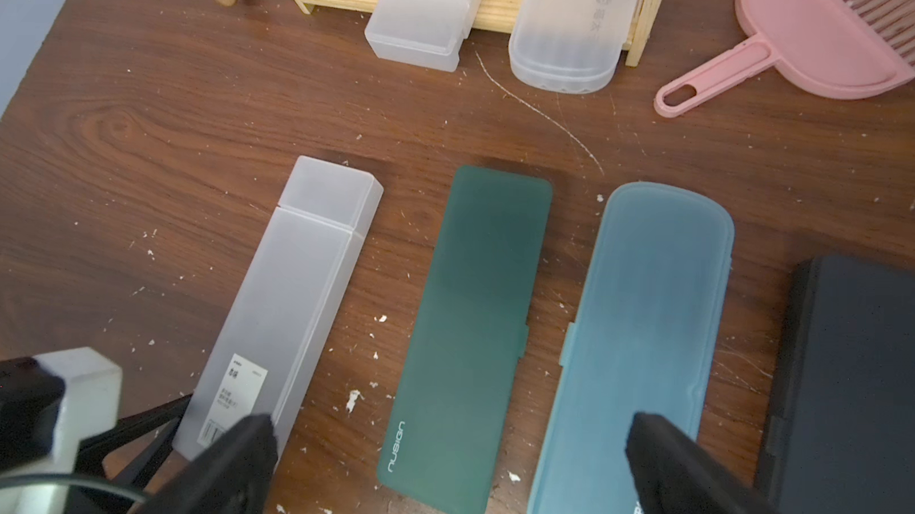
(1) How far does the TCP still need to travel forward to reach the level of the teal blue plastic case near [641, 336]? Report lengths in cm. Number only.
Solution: 11.8
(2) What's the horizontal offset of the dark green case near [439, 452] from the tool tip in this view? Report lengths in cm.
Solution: right 0.3
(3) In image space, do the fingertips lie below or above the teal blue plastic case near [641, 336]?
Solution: below
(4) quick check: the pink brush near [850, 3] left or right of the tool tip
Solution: right
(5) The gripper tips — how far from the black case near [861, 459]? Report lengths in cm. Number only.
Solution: 24.0
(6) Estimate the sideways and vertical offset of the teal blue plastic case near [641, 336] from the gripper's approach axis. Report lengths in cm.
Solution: right 12.5, down 7.5
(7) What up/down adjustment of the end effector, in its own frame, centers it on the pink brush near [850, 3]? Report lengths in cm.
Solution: up 9.5
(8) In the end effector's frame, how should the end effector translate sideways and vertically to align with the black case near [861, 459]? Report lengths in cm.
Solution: right 21.2, down 9.6
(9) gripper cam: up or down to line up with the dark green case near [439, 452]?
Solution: down
